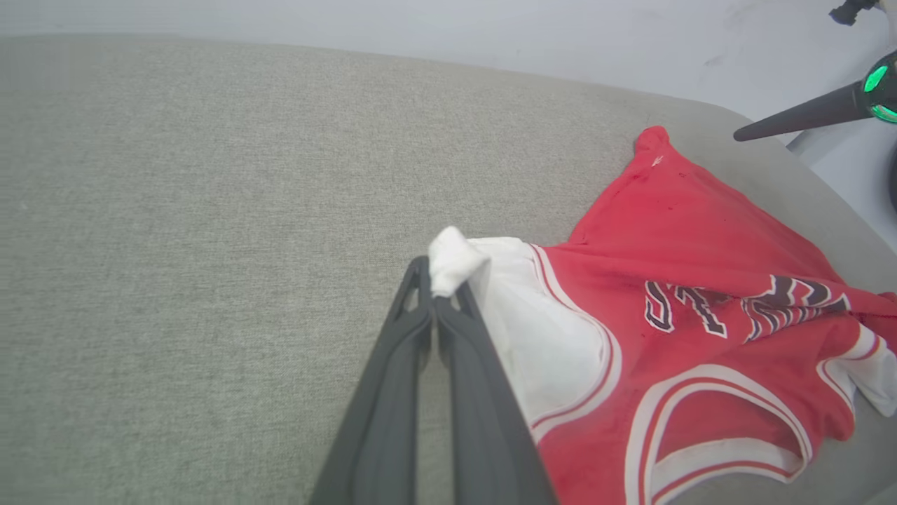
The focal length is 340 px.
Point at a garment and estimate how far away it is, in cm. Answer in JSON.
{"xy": [692, 344], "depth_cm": 22.4}
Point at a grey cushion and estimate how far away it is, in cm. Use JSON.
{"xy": [238, 176], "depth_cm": 23.1}
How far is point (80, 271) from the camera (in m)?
0.17
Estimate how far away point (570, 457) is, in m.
0.18
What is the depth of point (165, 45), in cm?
32.3
